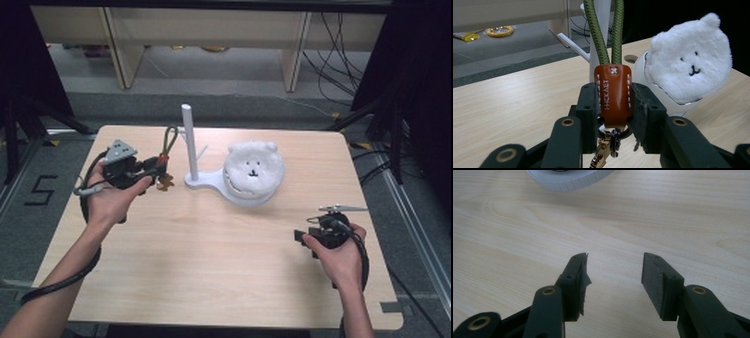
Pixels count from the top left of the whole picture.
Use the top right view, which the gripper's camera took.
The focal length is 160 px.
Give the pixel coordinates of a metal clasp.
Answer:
(603, 153)

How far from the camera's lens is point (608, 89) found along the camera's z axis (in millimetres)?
88

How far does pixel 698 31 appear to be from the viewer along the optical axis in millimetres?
250

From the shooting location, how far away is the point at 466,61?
4.866ft

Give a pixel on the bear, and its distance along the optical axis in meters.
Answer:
[691,58], 0.263 meters

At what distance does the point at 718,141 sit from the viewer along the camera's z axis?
0.973 ft

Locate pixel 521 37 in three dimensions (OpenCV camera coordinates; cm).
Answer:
(-94.2, -54.4, 190.9)

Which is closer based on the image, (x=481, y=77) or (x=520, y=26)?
(x=481, y=77)

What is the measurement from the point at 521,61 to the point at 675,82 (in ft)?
5.24

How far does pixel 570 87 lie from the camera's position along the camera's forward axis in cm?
37.0

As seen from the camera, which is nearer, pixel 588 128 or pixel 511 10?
pixel 588 128

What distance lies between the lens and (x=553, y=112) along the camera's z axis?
312 mm

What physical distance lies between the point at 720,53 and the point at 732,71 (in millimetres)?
299

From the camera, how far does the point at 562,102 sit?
0.33 metres

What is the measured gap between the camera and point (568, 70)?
419mm

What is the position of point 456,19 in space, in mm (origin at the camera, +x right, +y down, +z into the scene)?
(-1072, -479, 1193)

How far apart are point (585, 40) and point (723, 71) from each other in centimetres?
184.6

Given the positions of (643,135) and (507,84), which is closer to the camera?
(643,135)

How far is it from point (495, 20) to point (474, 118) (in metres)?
1.35
